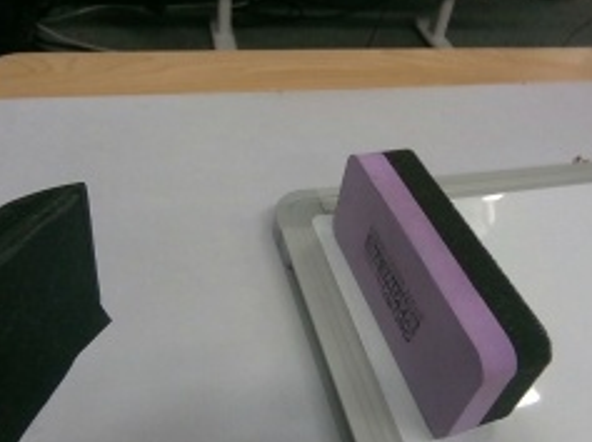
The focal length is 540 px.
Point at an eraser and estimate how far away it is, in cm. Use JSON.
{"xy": [463, 328], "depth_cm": 17.0}
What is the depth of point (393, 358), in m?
0.215
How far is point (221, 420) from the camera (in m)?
0.199
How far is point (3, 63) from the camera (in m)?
0.400
